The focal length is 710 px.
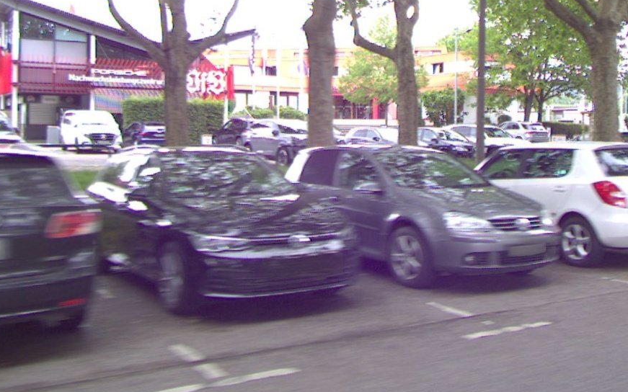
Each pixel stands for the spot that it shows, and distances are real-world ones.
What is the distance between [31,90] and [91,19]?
211 inches

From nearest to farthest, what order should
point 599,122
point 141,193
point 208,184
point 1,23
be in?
point 141,193
point 208,184
point 599,122
point 1,23

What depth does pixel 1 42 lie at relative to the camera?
40.4 meters

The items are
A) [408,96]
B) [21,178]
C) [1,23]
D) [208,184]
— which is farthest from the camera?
[1,23]

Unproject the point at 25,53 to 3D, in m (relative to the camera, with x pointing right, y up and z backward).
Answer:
(-15.34, 7.27, -37.09)

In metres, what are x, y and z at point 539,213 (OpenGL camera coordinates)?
(2.32, -0.16, -7.38)

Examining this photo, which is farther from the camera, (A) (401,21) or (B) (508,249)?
(A) (401,21)

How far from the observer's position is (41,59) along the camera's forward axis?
123 feet

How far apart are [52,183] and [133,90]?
37995 mm

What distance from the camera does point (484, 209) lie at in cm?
718

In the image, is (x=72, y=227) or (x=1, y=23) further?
(x=1, y=23)

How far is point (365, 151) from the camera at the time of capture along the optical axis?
329 inches

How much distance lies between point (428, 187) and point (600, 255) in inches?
118

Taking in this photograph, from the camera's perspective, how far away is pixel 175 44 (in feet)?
57.1

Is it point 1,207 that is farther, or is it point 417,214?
point 417,214

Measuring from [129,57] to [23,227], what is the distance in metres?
36.4

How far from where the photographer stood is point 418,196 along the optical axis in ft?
24.5

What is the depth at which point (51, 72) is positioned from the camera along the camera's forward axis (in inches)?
1491

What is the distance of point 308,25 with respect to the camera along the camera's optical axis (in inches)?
444

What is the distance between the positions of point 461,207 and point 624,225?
2.39 m

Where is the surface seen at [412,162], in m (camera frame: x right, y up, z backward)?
(1.30, 0.44, -9.49)

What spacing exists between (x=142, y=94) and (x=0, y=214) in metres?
33.8

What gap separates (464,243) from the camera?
705 centimetres
